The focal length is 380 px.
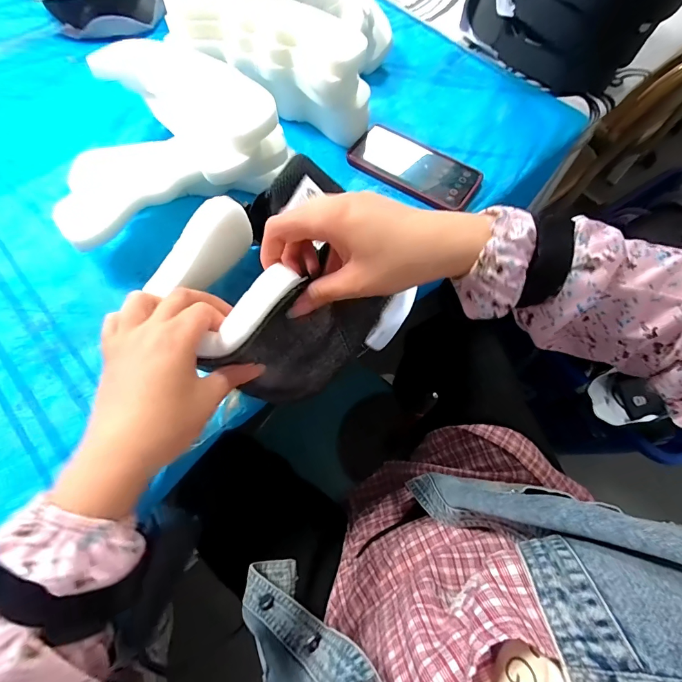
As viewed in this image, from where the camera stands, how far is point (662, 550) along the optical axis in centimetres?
18.1

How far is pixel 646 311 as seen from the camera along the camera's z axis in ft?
0.769

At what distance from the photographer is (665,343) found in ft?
0.798

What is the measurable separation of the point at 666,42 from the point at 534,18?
227mm

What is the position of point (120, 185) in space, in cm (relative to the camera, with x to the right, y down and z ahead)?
(-24.0, -17.0, 41.1)

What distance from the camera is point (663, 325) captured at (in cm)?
23.1

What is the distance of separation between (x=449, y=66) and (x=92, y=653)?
743mm

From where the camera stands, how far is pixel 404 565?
1.206 ft

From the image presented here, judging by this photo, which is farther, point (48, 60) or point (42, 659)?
point (48, 60)

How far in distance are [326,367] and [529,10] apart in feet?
1.848

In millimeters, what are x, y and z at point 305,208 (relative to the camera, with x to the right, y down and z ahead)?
(-22, -84, 240)

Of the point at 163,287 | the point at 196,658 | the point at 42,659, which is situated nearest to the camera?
the point at 42,659

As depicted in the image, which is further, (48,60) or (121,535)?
(48,60)

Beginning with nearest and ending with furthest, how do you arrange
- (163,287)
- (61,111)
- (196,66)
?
(163,287), (196,66), (61,111)

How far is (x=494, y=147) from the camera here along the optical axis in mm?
507

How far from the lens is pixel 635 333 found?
24.3 centimetres

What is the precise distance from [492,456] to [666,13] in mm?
573

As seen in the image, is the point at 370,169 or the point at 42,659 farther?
the point at 370,169

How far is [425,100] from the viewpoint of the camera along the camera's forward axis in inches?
21.26

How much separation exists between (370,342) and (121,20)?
64.3 cm

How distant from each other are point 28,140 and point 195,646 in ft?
3.499

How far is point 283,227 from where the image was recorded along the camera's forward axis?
24.3 centimetres

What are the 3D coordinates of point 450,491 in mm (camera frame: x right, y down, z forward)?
(106, 146, 366)
